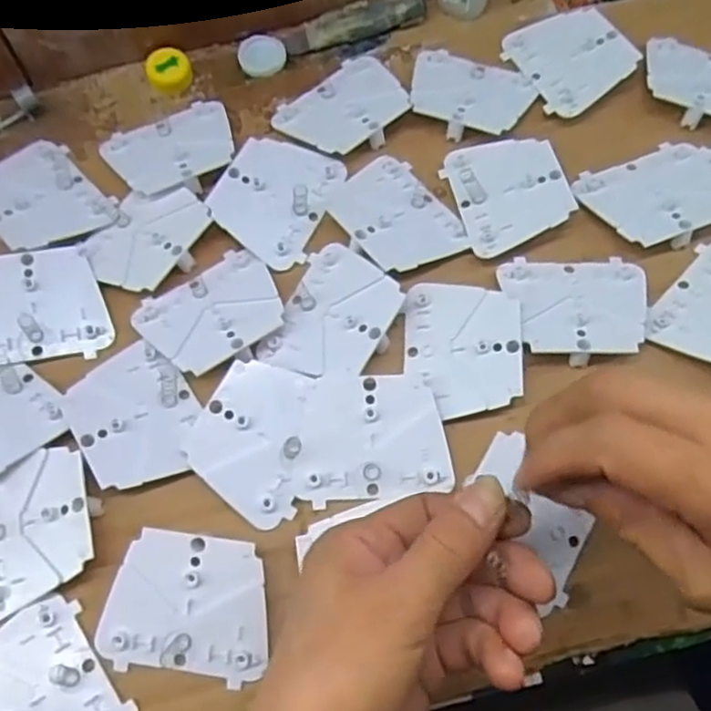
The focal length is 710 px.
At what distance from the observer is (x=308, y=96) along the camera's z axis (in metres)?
0.468

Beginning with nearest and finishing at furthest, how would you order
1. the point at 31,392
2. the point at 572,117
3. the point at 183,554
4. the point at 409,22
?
the point at 183,554, the point at 31,392, the point at 572,117, the point at 409,22

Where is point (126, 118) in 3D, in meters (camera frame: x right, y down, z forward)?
(-0.153, -0.158, 0.471)

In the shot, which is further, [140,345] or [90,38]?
[90,38]

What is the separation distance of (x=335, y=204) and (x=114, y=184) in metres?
0.141

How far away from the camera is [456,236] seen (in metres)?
0.421

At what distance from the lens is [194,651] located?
344 millimetres

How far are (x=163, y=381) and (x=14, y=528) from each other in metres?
0.106

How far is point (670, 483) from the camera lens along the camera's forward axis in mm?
229

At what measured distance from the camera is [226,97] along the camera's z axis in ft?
1.562

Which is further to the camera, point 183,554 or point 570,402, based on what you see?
point 183,554

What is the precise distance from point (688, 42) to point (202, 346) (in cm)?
38.0

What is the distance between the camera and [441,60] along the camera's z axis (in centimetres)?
46.9

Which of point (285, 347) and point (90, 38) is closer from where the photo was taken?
point (285, 347)

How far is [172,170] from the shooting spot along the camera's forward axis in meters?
0.437

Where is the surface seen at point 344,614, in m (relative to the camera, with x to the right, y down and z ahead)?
(-0.004, 0.094, 0.255)

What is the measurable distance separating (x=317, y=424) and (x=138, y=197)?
0.610 feet

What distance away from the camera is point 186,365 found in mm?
389

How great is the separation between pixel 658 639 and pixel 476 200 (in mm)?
260

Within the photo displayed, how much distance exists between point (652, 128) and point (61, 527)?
0.419m

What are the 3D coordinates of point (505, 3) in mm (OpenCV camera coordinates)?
(107, -251, 502)

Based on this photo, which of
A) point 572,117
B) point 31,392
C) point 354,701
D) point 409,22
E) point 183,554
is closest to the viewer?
point 354,701

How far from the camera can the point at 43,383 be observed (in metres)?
0.395
